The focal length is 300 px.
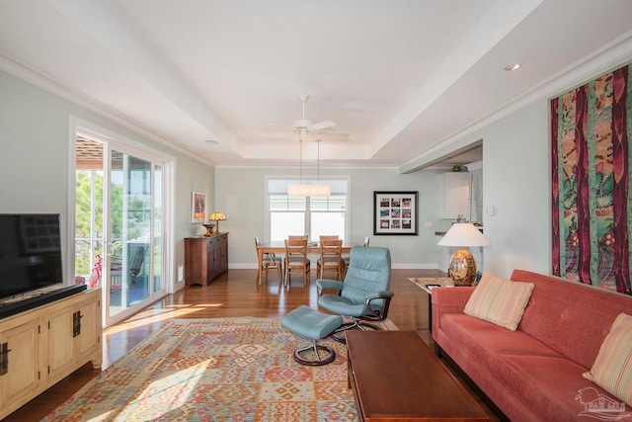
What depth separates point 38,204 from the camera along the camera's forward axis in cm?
257

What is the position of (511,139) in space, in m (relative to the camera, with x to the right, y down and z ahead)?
(2.10, -0.77, 3.26)

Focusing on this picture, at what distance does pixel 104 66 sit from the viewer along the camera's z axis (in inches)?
93.6

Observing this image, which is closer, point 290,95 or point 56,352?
point 56,352

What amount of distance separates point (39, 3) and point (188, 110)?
1.90m

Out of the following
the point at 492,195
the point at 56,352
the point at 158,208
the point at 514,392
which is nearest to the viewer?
the point at 514,392

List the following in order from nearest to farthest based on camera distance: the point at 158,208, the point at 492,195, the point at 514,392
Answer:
the point at 514,392, the point at 492,195, the point at 158,208

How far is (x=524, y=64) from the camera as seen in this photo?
7.67 feet

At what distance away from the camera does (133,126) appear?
3908 millimetres

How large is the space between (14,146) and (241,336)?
2646 mm

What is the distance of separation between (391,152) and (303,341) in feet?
12.8

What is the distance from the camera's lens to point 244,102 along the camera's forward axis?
3988 mm

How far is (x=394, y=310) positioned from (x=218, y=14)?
3.92m

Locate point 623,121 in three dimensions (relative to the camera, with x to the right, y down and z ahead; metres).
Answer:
(2.13, -0.62, 2.09)

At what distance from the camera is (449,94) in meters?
2.95

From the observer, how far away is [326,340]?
3.27 metres

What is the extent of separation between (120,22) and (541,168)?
3743 mm

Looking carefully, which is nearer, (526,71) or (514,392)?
(514,392)

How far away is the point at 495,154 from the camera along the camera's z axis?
355 cm

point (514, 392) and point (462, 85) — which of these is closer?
point (514, 392)

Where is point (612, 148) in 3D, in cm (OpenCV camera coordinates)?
(212, -45, 217)

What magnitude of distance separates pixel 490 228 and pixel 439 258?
370 cm

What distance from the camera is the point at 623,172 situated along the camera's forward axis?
210 cm
